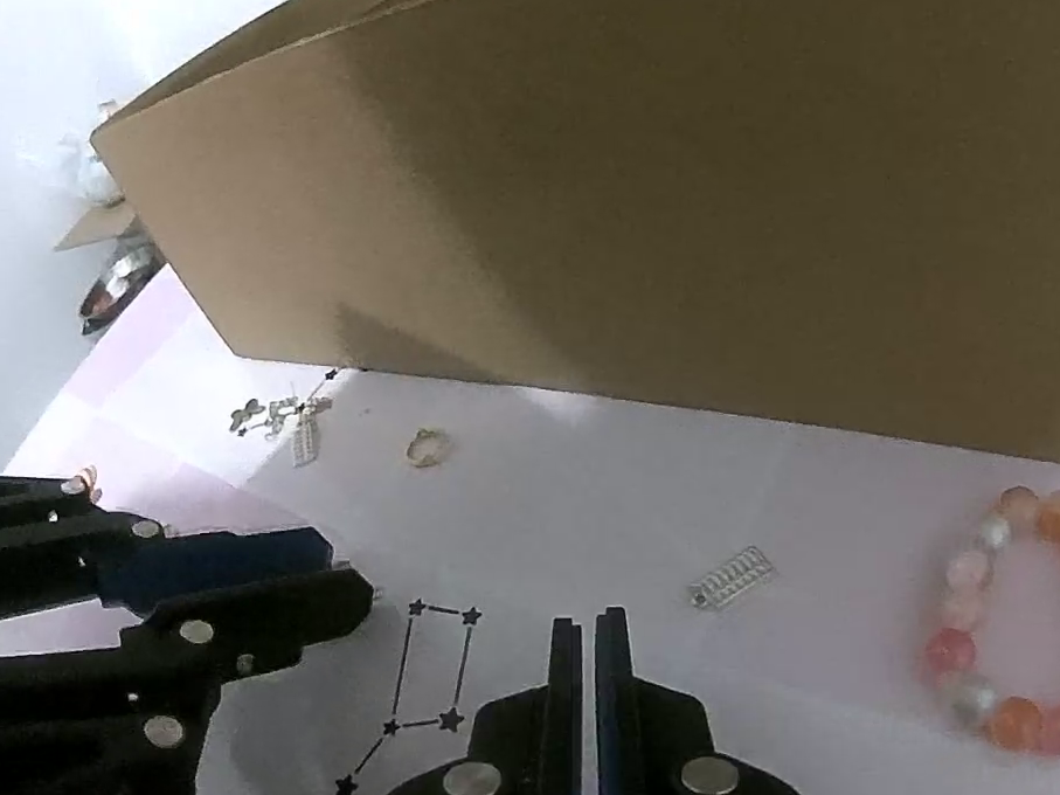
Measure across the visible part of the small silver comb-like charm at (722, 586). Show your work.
Actual size ≈ 2.0 cm
Edge pixels: (692, 606), (766, 558)
Apparent size = √((766 − 692)² + (606 − 558)²) = 88 px
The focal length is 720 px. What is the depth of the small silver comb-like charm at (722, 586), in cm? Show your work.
Distance = focal length × actual size / apparent size = 720 × 2.0 / 88 = 16.4 cm
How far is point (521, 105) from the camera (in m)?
0.129
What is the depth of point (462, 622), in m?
0.168
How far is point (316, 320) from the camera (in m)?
0.230
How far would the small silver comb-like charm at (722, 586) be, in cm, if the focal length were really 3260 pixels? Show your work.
Distance = focal length × actual size / apparent size = 3260 × 2.0 / 88 = 74.1 cm
